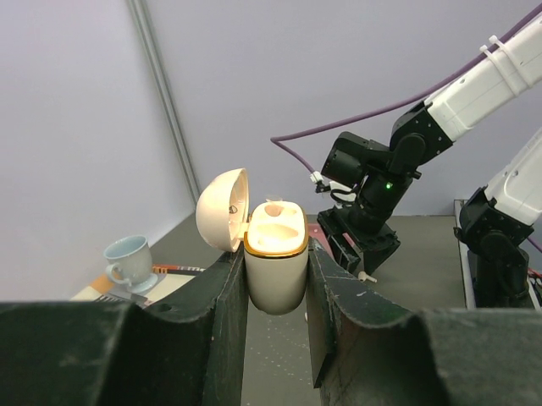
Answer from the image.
Let me know the depth of the spot at pixel [163, 258].
(A) 159.5 cm
(B) 78.5 cm
B
Is the spot at pixel [462, 196] located more distant from the camera compared to the spot at pixel [297, 361]?
(A) Yes
(B) No
A
what is the distance from camera to the spot at pixel [194, 139] minus the distance to the spot at pixel [263, 342]
(A) 26.4 cm
(B) 47.6 cm
B
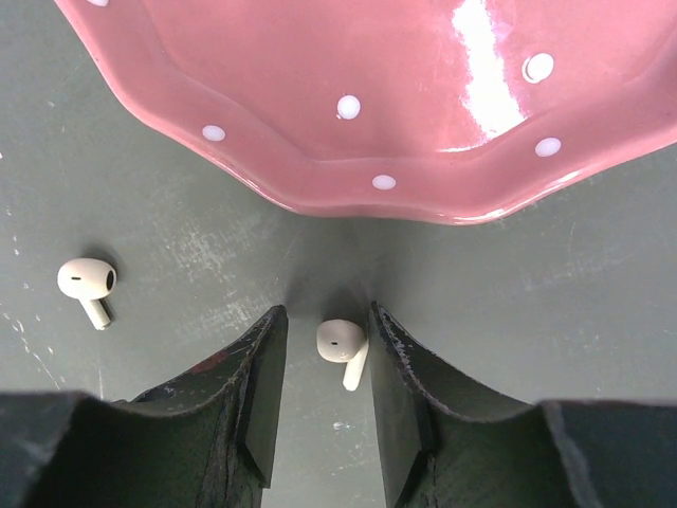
Let me know the depth of the spot at pixel [516, 286].
(A) 4.5 cm
(B) 24.7 cm
(C) 14.0 cm
(D) 7.9 cm
C
Is the spot at pixel [359, 398] located more distant from the camera compared to the spot at pixel [141, 152]?
(A) Yes
(B) No
A
what is the distance from camera to the spot at pixel [378, 475] minus the distance to the spot at pixel [234, 380]
(A) 7.0 cm
(B) 9.8 cm
B
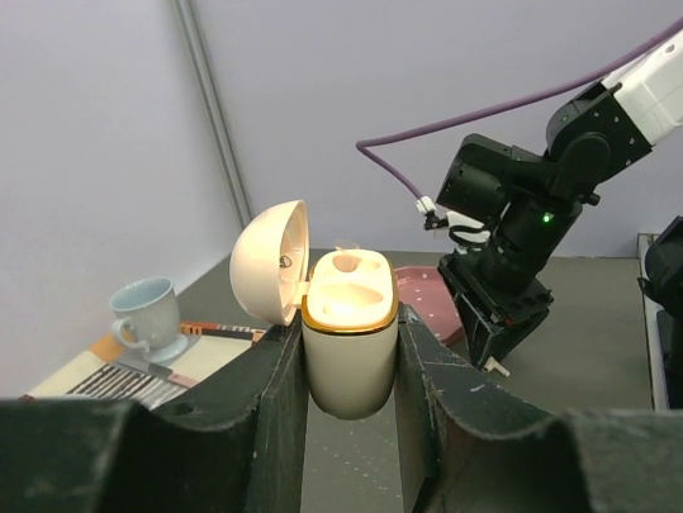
Let me know the depth of the spot at pixel [407, 416].
(A) 20.1 cm
(B) 9.9 cm
B
Is the spot at pixel [331, 243] located more distant from the camera compared to the spot at pixel [545, 104]?
(A) No
(B) Yes
B
what is the distance from camera to the spot at pixel [612, 250] minus the distance to the spot at pixel [518, 304]
(A) 11.0 cm
(B) 28.5 cm
(C) 45.8 cm
(D) 17.7 cm
B
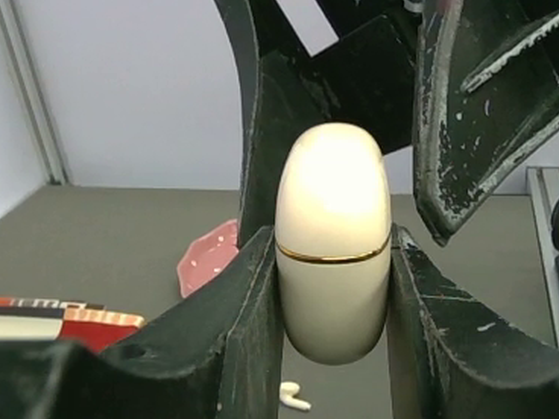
Let me know the depth of the spot at pixel [47, 292].
(A) 23.5 cm
(B) 68.3 cm
(C) 116.3 cm
(D) 40.1 cm
B
Is the spot at pixel [289, 64] located more distant from the camera compared to the spot at pixel [178, 79]?
(A) No
(B) Yes
A
what is the distance from camera to the spot at pixel [64, 149] minus the distance to the spot at pixel [193, 34]
(A) 16.9 cm
(B) 28.5 cm
A
